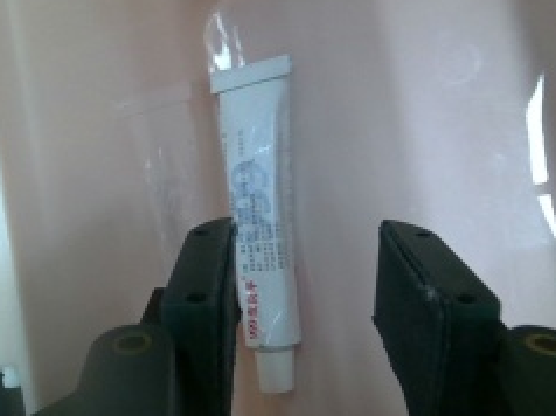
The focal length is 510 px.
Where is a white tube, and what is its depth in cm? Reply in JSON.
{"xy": [251, 85], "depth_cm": 20.0}
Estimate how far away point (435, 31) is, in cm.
18.9
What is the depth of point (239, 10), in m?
0.209
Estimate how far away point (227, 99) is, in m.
0.203
